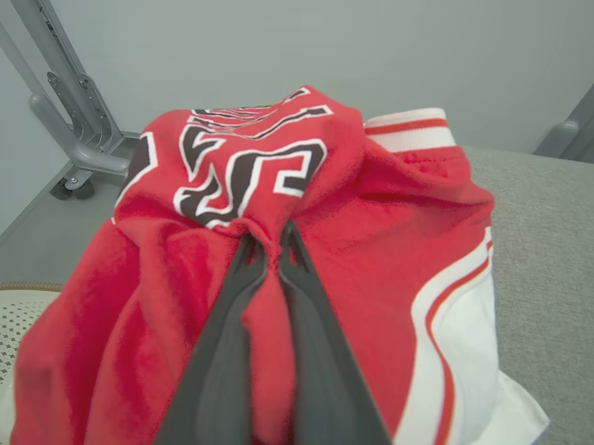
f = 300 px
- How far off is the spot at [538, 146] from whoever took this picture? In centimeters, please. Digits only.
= 58.0
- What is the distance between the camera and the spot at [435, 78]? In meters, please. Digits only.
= 0.522
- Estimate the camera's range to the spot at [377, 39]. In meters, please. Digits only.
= 0.489
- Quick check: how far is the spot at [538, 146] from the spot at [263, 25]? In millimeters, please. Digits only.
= 539
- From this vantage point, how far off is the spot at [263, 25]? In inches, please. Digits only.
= 19.7
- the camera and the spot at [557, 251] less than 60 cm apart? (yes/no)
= Yes.
